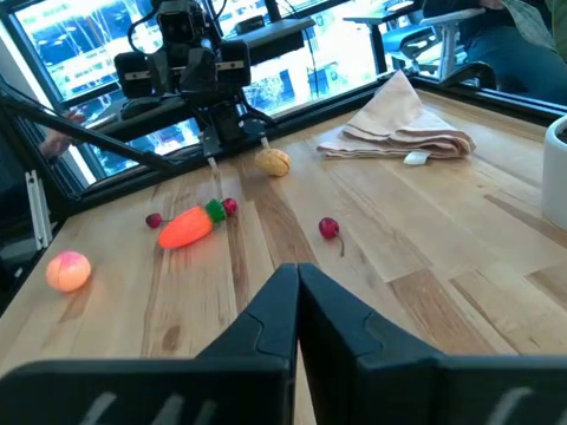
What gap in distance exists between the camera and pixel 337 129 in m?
0.69

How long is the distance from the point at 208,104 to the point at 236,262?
0.41 meters

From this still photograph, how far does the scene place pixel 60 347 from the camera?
0.36m

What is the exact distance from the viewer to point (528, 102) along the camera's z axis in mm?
522

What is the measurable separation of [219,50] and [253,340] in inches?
21.73

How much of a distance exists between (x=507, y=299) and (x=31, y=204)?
74.6cm

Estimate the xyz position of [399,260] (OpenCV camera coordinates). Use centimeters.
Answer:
(10.0, 4.2, 33.9)

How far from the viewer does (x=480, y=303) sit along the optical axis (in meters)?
0.28

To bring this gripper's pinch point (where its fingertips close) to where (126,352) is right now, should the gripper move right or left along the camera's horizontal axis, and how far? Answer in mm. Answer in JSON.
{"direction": "left", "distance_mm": 145}

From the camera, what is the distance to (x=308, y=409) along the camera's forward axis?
25.1 cm

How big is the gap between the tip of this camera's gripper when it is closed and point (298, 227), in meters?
0.31

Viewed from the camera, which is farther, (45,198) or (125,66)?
(45,198)

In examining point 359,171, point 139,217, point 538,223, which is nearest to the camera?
point 538,223

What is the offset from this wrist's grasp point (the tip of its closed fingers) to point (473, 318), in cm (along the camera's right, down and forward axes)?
(12.7, 5.5, 16.4)

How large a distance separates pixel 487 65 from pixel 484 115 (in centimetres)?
16.4

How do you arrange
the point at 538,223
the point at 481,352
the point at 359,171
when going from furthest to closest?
the point at 359,171
the point at 538,223
the point at 481,352

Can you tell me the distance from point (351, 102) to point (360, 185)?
1.240 ft

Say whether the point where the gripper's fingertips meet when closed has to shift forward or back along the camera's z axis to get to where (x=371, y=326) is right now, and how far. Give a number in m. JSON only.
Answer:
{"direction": "back", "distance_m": 0.039}

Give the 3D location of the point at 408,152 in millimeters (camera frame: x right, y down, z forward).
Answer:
(166, -80, 525)

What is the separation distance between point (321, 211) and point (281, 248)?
2.82 inches

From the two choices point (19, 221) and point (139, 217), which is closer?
point (139, 217)

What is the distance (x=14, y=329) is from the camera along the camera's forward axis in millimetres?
430

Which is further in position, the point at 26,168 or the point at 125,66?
the point at 26,168

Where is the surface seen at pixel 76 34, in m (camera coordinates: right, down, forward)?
(-0.674, -0.578, 1.204)

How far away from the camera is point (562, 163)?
0.30m

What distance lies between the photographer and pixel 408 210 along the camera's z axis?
0.39 metres

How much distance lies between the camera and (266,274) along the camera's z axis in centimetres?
37.2
